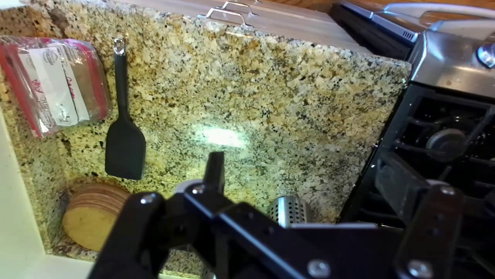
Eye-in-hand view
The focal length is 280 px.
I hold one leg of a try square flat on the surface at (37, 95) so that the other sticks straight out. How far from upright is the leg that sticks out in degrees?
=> 10 deg
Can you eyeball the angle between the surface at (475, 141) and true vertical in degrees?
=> 78 deg
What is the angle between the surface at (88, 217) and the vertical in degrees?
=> 87 deg
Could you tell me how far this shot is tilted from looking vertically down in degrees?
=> 32 deg
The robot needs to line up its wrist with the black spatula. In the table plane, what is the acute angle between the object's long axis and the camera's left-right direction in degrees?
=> 77 deg
